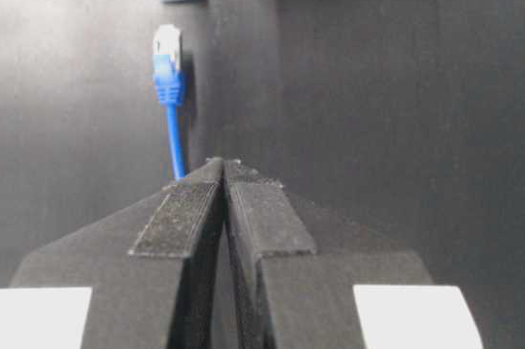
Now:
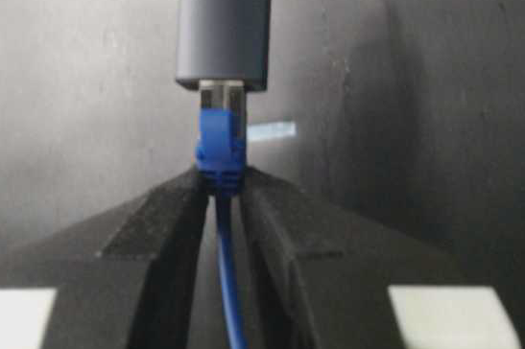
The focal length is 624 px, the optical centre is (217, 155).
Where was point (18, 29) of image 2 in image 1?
out of view
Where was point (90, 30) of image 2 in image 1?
out of view
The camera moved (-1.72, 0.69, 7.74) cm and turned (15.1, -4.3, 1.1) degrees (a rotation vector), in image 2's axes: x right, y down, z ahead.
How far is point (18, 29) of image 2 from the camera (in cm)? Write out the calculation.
Match in image 1: out of view, so can't triangulate
Depth ≈ 25.1 cm
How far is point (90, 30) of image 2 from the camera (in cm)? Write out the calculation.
Match in image 1: out of view, so can't triangulate
Depth ≈ 24.4 cm
